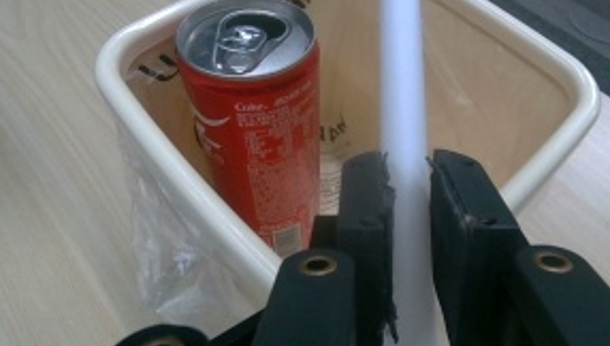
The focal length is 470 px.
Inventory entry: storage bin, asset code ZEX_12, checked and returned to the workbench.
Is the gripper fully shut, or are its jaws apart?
The gripper's jaws are partly open, with a gap between them.

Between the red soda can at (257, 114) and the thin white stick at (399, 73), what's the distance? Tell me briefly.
Estimated: 8.0 cm.

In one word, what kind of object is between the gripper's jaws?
Rod

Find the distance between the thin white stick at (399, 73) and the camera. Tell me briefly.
Maybe 11.3 cm.

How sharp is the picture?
The picture is slightly soft and grainy, with little fine detail.

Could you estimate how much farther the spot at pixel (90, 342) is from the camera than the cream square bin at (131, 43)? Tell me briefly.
Close to 7.7 cm.

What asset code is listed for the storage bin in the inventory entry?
ZEX_12

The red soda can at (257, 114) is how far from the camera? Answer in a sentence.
It's 18.1 cm away.

